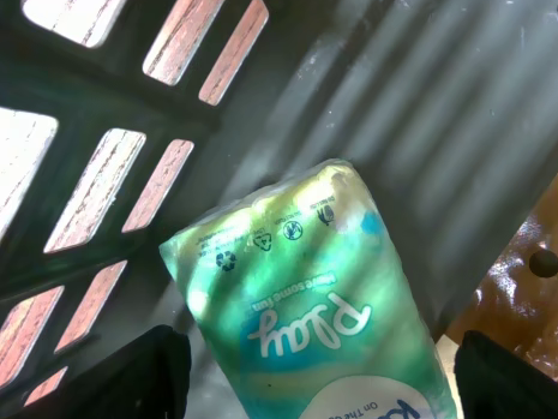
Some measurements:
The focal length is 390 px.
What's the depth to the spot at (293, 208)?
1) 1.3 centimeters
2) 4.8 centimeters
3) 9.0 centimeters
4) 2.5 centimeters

3

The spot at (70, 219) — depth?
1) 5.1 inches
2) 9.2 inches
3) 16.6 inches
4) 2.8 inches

4

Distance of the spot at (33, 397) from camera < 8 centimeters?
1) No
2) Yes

1

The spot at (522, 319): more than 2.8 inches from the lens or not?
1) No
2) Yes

2

